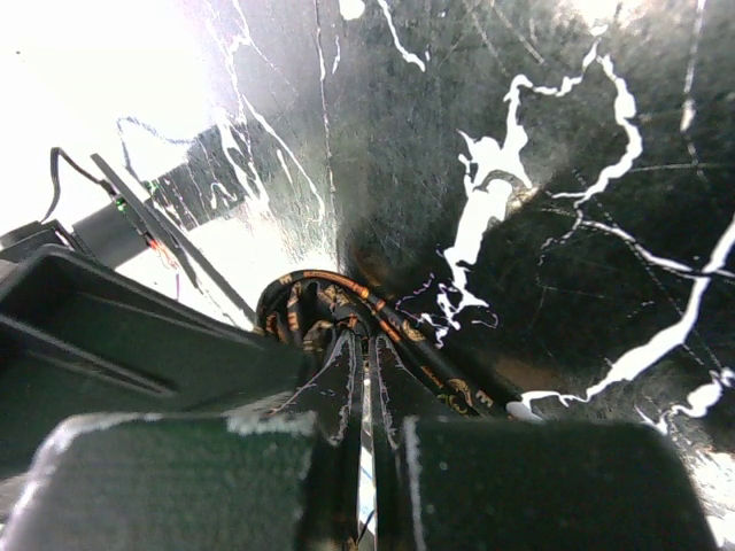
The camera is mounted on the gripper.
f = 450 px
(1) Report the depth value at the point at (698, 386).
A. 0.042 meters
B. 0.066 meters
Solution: B
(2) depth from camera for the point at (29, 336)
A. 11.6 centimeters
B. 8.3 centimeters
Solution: A
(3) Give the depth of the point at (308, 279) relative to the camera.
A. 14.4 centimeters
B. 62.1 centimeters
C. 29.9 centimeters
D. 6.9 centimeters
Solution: A
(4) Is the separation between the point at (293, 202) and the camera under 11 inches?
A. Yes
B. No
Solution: A
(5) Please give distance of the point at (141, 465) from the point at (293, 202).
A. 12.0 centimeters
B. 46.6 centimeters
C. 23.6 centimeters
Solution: A
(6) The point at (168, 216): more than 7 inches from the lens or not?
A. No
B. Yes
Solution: B
